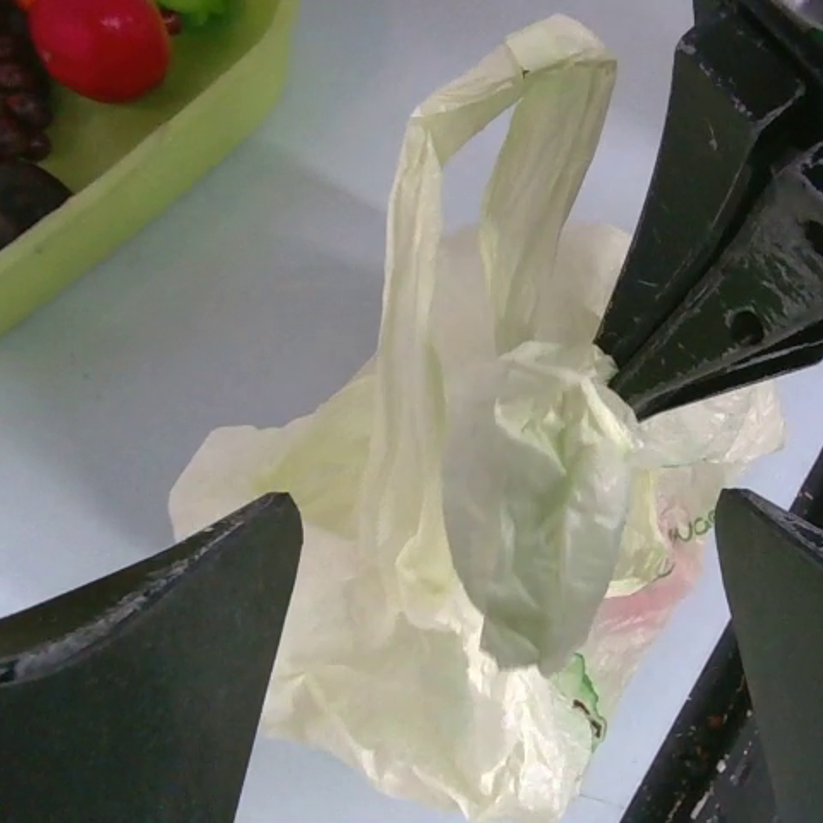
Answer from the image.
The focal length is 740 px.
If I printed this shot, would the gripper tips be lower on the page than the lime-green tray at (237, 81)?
Yes.
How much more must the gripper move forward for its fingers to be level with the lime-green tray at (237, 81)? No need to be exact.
Approx. 0.33 m.
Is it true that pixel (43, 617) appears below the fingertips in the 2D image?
Yes.
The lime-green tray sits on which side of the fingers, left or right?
Left.
